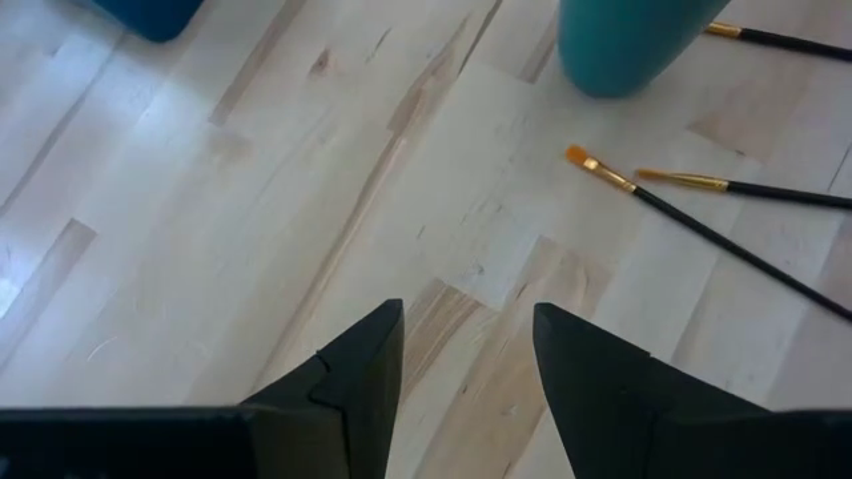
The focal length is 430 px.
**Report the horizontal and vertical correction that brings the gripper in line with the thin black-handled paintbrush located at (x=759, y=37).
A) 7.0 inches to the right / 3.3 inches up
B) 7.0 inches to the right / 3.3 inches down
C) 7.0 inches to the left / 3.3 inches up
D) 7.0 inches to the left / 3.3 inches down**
A

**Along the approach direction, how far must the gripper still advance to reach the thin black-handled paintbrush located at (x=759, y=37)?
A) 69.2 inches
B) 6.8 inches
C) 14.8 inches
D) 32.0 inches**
B

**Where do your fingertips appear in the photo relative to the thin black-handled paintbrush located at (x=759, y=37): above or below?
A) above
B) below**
B

